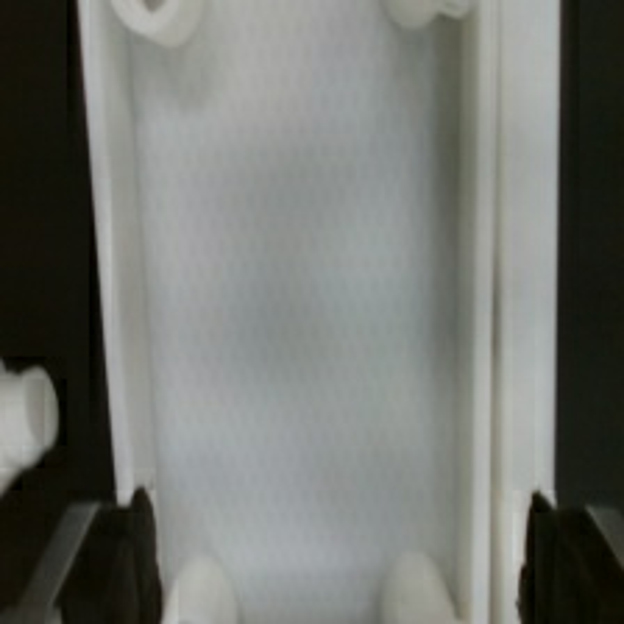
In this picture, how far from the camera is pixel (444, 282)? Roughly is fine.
~0.19 meters
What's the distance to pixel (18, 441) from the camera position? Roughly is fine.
~0.19 meters
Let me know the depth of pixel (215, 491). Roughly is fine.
~0.21 meters
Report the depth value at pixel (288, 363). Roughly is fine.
~0.20 meters
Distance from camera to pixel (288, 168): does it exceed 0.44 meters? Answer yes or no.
no
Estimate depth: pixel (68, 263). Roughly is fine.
~0.20 meters
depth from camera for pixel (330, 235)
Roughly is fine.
~0.19 meters
